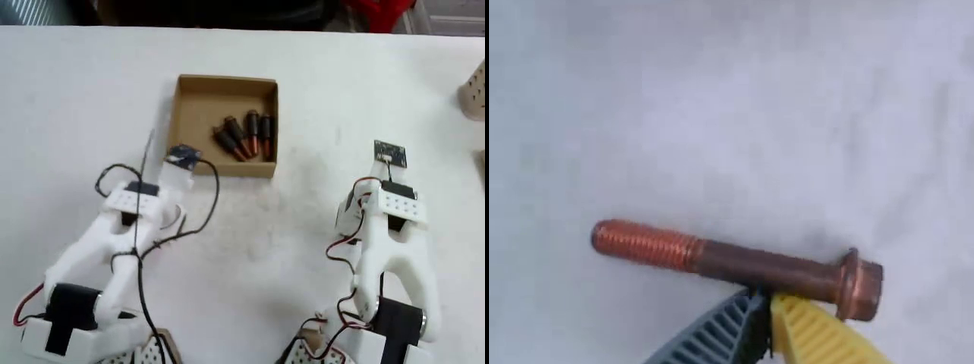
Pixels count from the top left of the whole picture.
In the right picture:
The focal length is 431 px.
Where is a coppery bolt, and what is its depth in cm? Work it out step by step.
Pixel: (739, 262)
Endpoints: (611, 219), (881, 293)
Span in pixels = √((881 − 611)² + (293 − 219)²) = 280 px
Actual span ≈ 7.5 cm
Distance = focal length × actual span / span in pixels = 431 × 7.5 / 280 = 11.5 cm
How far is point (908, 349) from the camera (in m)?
0.12
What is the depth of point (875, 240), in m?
0.12
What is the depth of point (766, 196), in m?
0.11
